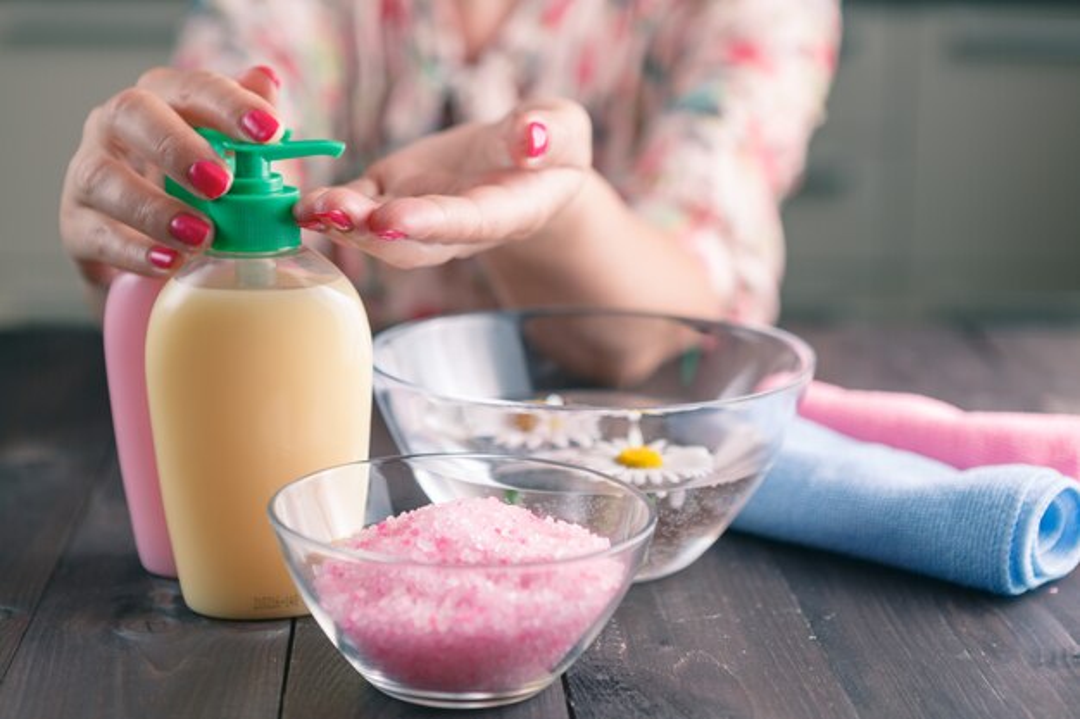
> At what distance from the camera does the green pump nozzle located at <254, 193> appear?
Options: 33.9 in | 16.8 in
33.9 in
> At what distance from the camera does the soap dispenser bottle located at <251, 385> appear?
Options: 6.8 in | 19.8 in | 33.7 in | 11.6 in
33.7 in
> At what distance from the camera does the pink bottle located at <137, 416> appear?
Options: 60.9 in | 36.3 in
36.3 in
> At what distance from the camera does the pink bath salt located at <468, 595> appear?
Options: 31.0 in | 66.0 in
31.0 in
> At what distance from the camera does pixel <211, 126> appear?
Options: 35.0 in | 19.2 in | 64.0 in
35.0 in
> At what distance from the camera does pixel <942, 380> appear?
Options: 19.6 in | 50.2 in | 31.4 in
50.2 in
